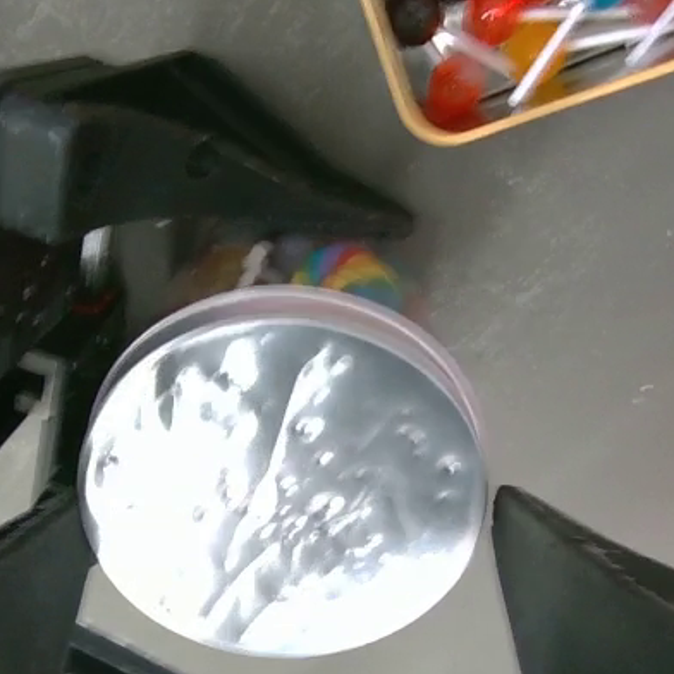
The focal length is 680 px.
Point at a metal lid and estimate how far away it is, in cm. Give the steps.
Location: (284, 489)
Edge pixels: (79, 486), (485, 486)
Size in pixels = 485 - 79 = 406 px
Actual size ≈ 8.1 cm
Distance = focal length × actual size / size in pixels = 680 × 8.1 / 406 = 13.6 cm
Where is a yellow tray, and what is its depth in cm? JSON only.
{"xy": [425, 131], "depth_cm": 14.7}
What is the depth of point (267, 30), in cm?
18.3
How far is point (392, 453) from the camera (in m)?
0.127
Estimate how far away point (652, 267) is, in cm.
20.7
